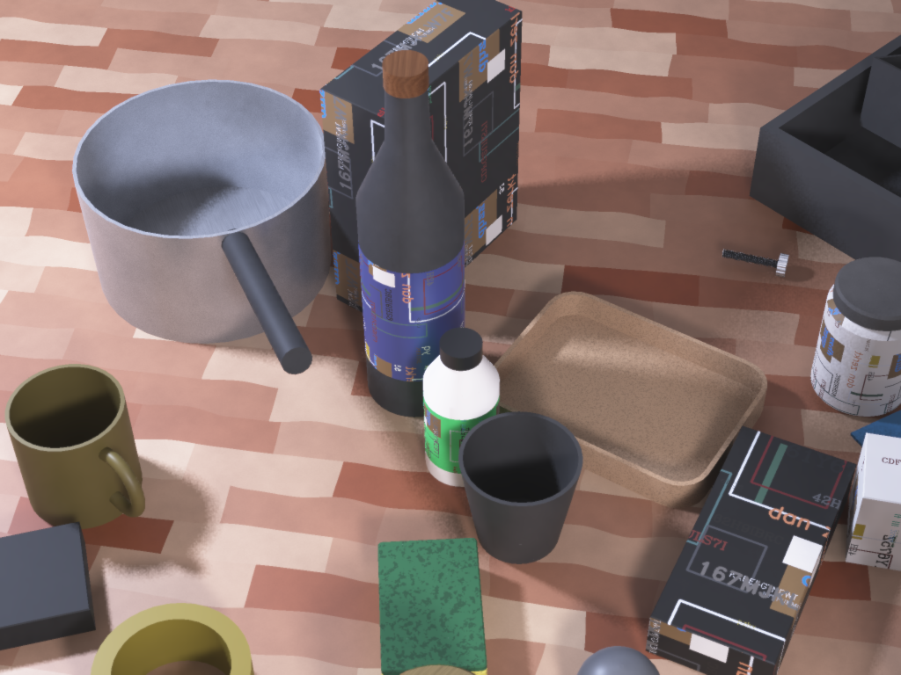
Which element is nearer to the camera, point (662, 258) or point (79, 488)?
point (79, 488)

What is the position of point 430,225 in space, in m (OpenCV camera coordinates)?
(-0.014, -0.077, 1.104)

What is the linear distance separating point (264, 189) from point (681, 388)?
0.42 metres

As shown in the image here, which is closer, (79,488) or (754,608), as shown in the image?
(754,608)

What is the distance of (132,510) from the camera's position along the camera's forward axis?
3.697ft

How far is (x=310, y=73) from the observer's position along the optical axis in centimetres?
154.9

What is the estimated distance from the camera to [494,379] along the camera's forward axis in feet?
3.73

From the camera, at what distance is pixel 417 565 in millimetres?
1096

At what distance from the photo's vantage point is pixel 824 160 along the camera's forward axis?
4.368 feet

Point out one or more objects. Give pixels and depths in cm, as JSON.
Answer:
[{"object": "cup", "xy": [519, 475], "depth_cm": 116.0}, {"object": "bolt", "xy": [759, 260], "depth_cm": 133.9}]

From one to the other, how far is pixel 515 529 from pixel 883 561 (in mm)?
261

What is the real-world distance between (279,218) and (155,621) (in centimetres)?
33.7

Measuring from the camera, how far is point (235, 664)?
1.02 meters

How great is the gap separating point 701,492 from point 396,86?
1.217 ft

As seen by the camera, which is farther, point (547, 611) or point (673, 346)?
point (673, 346)

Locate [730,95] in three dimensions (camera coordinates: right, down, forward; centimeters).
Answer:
(26.3, -22.8, 151.9)

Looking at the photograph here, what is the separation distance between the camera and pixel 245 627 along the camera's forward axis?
3.611 ft

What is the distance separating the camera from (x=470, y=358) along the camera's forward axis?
3.640ft
